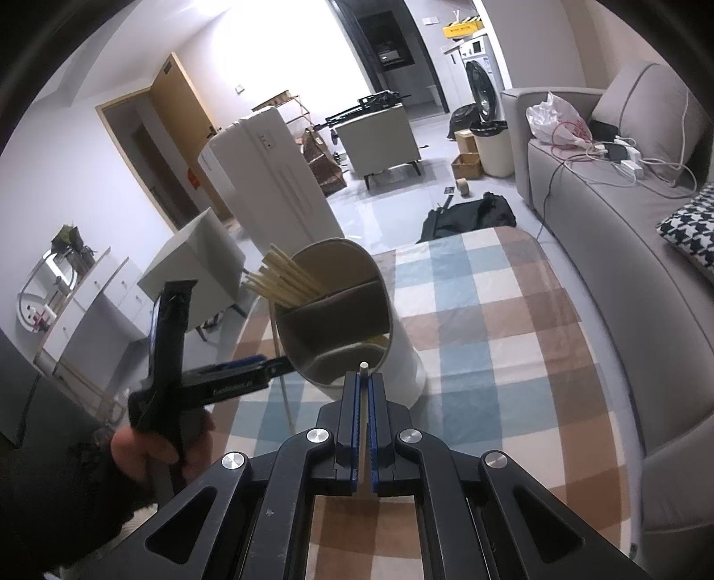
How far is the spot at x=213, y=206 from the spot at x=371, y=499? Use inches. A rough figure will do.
Around 139 inches
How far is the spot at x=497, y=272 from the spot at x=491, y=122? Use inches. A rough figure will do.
Around 52 inches
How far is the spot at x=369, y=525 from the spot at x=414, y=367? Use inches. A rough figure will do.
Around 7 inches
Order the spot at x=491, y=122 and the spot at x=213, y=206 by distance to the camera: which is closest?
The spot at x=491, y=122
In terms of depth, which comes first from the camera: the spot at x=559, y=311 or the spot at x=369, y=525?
The spot at x=369, y=525
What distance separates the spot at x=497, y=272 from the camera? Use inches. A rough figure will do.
Around 15 inches
